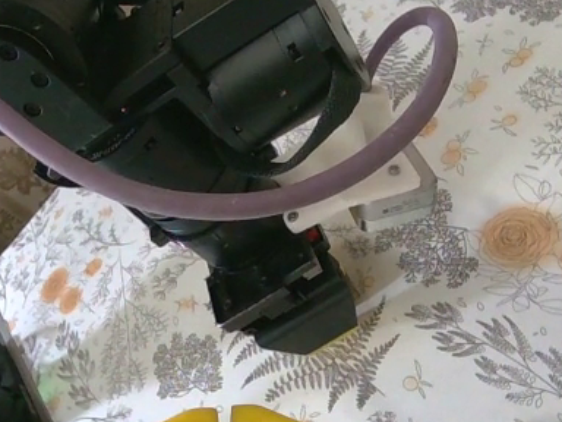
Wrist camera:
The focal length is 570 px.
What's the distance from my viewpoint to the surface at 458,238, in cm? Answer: It's 36.3 cm away.
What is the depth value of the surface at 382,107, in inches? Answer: Estimated at 12.2 in.
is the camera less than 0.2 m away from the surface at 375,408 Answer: No
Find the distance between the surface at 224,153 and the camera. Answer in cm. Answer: The camera is 25.5 cm from the surface at 224,153.
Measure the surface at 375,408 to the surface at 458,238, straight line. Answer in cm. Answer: It's about 11.5 cm.
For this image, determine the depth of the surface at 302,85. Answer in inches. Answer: The surface at 302,85 sits about 8.6 in away.
